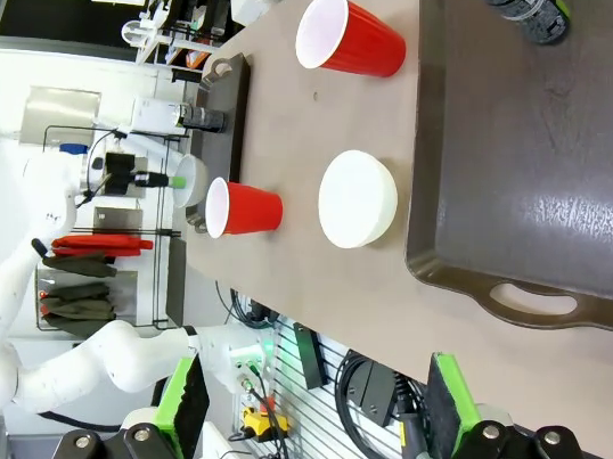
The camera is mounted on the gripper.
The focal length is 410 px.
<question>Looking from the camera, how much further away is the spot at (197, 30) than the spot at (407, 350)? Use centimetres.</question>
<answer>About 230.0 centimetres</answer>
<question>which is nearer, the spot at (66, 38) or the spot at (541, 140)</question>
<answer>The spot at (541, 140)</answer>
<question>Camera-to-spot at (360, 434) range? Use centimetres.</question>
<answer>About 69.8 centimetres</answer>
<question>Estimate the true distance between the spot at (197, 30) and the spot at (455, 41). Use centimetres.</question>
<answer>About 283.6 centimetres</answer>
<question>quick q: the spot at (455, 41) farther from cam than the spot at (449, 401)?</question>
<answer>Yes</answer>
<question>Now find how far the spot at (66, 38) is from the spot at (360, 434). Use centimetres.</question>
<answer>About 347.0 centimetres</answer>
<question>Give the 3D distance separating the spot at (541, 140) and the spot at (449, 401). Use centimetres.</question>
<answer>About 29.6 centimetres</answer>
